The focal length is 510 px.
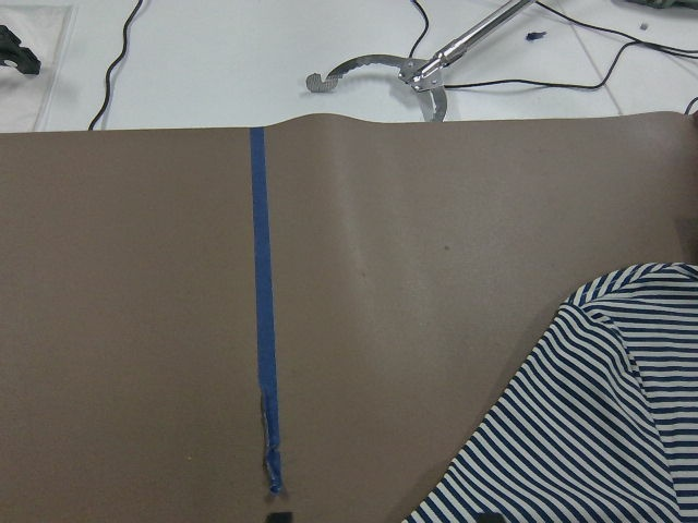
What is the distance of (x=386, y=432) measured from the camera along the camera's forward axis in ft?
0.896

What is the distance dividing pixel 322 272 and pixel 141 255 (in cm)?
11.3

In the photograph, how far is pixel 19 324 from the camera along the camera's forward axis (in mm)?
288

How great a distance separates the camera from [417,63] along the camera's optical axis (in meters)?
0.560

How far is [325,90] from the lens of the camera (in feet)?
1.817

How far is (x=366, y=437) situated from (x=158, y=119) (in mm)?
399

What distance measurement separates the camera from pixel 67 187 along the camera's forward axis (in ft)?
1.110

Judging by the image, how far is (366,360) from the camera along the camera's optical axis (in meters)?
0.293

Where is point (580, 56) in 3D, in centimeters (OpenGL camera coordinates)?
(28.8, 26.0, -63.0)

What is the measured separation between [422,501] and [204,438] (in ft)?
0.381

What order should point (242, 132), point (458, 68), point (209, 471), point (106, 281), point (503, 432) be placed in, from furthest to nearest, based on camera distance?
1. point (458, 68)
2. point (242, 132)
3. point (106, 281)
4. point (503, 432)
5. point (209, 471)

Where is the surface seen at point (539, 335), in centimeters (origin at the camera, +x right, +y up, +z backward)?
(11.7, -4.3, -31.2)

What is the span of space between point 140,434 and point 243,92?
0.394 metres

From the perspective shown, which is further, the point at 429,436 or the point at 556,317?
the point at 556,317

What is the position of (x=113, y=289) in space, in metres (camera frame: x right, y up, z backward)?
(-0.141, -0.015, -0.304)

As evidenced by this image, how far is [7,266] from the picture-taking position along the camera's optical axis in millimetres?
306

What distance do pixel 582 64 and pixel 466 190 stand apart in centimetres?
37.9

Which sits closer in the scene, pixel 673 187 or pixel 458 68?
pixel 673 187

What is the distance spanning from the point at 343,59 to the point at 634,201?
14.21 inches

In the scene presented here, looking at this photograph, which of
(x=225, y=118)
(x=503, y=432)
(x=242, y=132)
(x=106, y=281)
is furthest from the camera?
(x=225, y=118)

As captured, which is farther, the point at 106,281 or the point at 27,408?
the point at 106,281

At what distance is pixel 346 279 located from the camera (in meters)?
0.319

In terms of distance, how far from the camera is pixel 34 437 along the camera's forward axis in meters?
0.258
